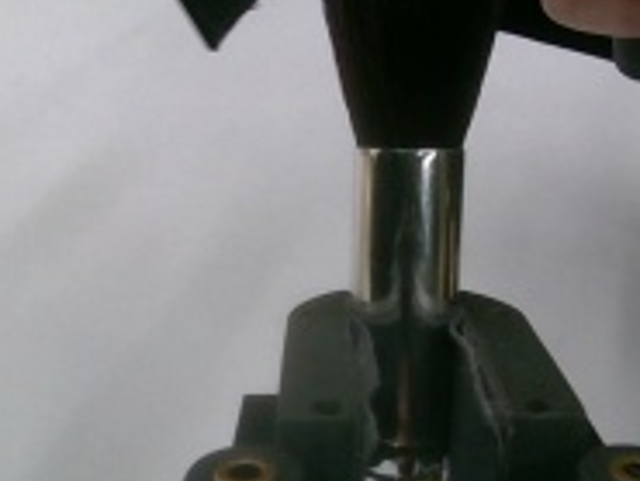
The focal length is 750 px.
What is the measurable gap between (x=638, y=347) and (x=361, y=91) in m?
0.23

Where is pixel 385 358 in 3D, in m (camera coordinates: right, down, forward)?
(0.008, 0.014, 0.090)

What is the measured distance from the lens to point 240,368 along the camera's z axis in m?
0.25

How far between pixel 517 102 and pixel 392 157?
357 millimetres

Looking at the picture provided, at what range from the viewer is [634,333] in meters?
0.29

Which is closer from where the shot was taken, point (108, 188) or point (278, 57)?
point (108, 188)

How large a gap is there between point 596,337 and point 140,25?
31.1 centimetres

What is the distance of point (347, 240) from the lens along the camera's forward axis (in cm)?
31.3

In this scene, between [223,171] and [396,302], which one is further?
[223,171]

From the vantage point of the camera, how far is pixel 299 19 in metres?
0.48

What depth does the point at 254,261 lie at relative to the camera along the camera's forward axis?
29.6cm

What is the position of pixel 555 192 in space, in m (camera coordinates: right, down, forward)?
(0.112, -0.023, 0.359)

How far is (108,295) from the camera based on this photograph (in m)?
0.27

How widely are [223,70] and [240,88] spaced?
21 millimetres

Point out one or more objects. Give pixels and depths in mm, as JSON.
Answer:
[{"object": "silver ferrule", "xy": [409, 233], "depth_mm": 89}]

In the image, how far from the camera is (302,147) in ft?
1.20

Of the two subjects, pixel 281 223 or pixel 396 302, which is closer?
pixel 396 302

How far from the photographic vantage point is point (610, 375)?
26.8cm
